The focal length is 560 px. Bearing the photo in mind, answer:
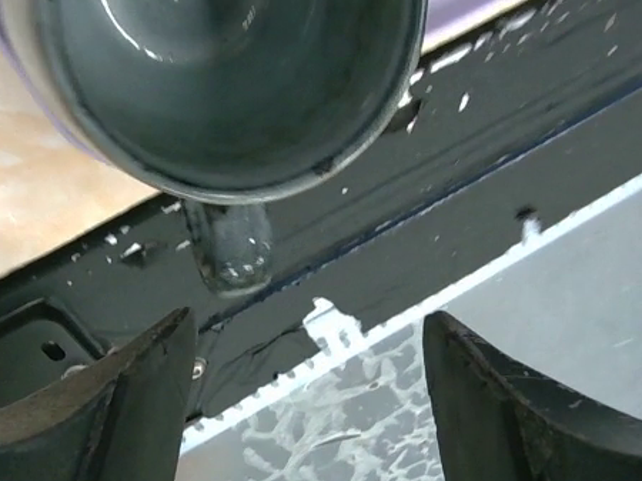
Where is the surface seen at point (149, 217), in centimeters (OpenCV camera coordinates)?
(-6.7, -0.9, 21.5)

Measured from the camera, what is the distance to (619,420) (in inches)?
3.08

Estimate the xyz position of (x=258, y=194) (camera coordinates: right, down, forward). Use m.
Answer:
(-0.014, -0.010, 0.126)

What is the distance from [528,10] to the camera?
0.23m

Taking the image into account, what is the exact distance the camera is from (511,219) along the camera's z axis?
0.940 ft

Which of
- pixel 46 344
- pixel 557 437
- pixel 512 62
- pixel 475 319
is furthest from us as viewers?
pixel 475 319

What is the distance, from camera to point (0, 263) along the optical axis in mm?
201

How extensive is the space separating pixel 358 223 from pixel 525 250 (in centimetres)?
10.7

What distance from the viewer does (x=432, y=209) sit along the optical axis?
0.26 meters

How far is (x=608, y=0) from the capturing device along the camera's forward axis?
24.6 cm

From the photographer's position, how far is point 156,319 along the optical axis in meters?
0.24

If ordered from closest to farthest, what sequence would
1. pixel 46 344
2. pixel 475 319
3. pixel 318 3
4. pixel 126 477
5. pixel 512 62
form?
pixel 126 477 → pixel 318 3 → pixel 46 344 → pixel 512 62 → pixel 475 319

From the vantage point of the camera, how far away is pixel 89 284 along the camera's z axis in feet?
0.72

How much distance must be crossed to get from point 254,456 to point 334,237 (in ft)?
0.45

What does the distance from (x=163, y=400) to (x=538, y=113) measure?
0.719 ft

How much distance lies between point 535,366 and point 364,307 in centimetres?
15.7

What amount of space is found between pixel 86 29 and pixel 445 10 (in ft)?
0.43

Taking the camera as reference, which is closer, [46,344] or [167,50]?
[167,50]

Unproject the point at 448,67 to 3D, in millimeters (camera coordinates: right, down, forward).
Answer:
(53, -71, 232)

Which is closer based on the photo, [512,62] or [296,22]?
[296,22]

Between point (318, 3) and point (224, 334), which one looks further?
point (224, 334)

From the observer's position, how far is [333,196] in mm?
241

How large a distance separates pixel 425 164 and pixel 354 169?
0.04 metres
